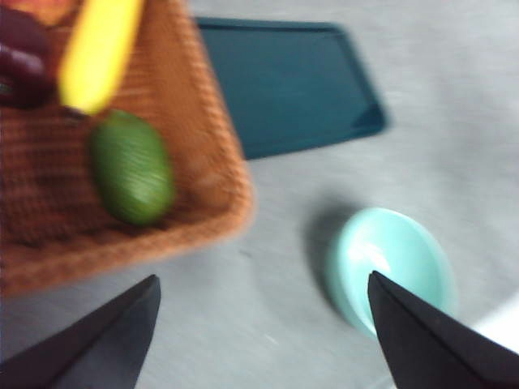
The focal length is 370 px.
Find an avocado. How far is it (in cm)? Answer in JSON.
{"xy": [131, 168], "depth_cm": 25.1}
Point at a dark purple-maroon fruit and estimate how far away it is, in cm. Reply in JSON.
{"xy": [23, 61], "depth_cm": 24.2}
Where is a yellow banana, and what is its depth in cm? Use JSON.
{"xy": [96, 50], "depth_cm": 28.0}
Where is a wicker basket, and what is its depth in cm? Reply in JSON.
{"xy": [212, 155], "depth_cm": 29.5}
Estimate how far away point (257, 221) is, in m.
0.348
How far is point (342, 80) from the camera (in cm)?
47.6
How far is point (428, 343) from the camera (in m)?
0.084
